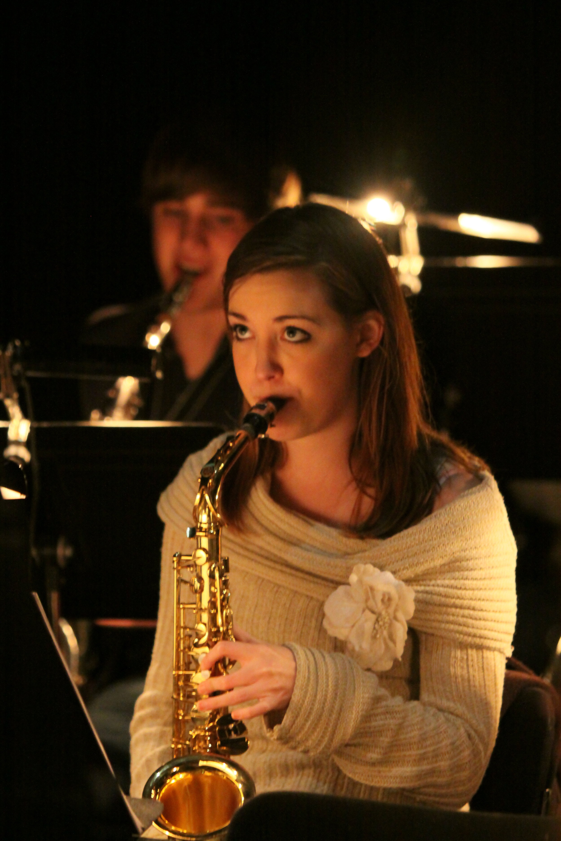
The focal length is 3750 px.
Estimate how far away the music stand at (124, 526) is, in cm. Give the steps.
Edge pixels: (132, 421), (131, 617)
Actual size ~ 24.7 cm
Apparent size = sqrt((132 - 131)**2 + (617 - 421)**2) = 196 px
Depth = focal length * actual size / apparent size = 3750 * 24.7 / 196 = 472.6 cm
